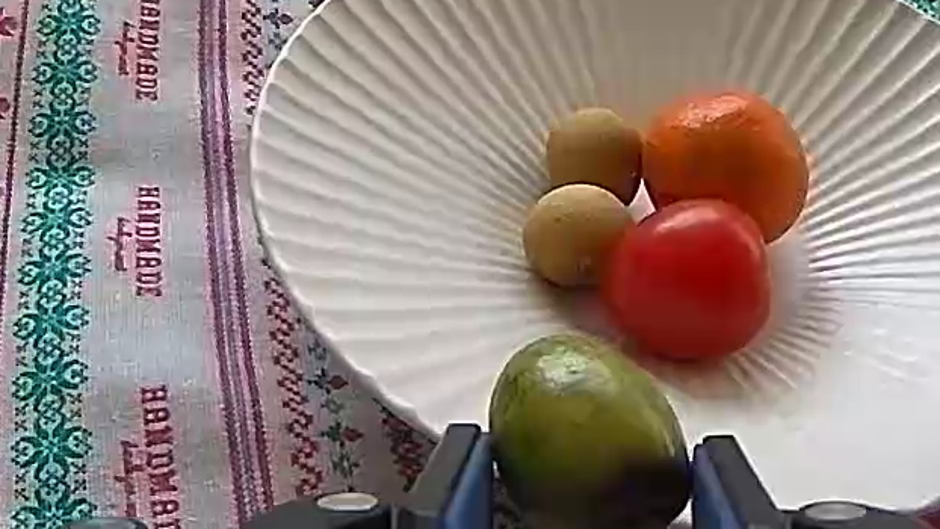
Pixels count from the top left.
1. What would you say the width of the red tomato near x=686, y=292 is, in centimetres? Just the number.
3.8
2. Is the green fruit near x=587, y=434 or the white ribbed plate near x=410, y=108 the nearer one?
green fruit
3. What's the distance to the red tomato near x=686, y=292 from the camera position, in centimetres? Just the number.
24.9
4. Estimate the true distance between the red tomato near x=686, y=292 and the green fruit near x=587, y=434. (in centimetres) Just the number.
10.2
